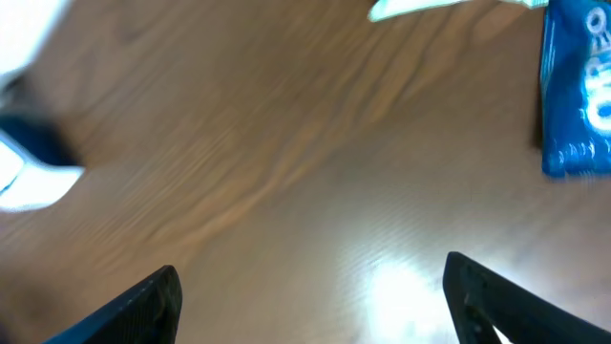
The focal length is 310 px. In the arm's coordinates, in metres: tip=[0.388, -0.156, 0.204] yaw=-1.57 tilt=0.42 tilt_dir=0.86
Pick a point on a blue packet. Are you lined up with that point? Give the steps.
Blue packet: pixel (576, 53)
Spot straight below the gripper: (376, 173)
Offset right in the picture ≈ 0.138 m
Offset up in the picture ≈ 0.098 m
Picture right, in the arm's axes = (cos(yaw), sin(yaw)) = (cos(-1.57), sin(-1.57)) = (0.001, -1.000)
Picture up, in the arm's axes = (-sin(yaw), cos(yaw)) = (1.000, 0.001)
Move = offset right * picture right + offset up * picture up = 0.138 * (0.001, -1.000) + 0.098 * (1.000, 0.001) = (0.098, -0.138) m
New position = tip + move = (0.388, -0.156) + (0.098, -0.138) = (0.486, -0.294) m
Distance to move = sqrt(0.098^2 + (-0.138)^2) = 0.169 m
Lined up (within 0.02 m)? 0.169 >= 0.02, so no
